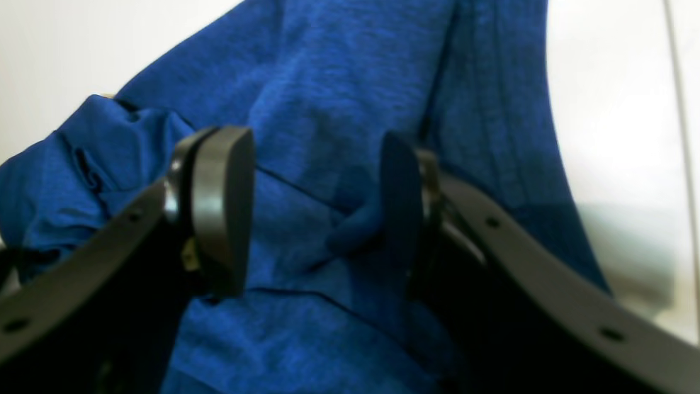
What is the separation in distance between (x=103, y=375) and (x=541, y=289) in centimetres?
7.3

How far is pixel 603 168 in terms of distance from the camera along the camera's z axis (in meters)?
0.138

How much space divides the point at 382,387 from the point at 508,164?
0.098 m

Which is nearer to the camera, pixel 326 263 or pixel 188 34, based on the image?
pixel 326 263

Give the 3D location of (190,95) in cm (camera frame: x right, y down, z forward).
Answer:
(-7.2, -4.6, 16.8)

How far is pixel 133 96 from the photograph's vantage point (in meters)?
0.183

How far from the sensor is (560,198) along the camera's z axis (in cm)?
13.1

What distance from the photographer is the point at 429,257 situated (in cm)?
8.9

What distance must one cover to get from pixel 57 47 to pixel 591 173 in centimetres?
33.6

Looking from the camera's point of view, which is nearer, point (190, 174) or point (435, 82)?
point (190, 174)

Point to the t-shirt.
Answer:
(353, 42)

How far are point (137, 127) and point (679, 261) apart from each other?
219 millimetres

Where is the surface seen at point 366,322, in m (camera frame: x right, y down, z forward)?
(0.006, 0.046, 0.145)

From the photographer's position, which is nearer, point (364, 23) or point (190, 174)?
point (190, 174)

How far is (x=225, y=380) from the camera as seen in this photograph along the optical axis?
0.547 feet

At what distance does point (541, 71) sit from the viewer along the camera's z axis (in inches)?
5.07

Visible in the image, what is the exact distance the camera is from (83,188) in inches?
8.18

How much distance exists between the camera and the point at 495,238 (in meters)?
0.077
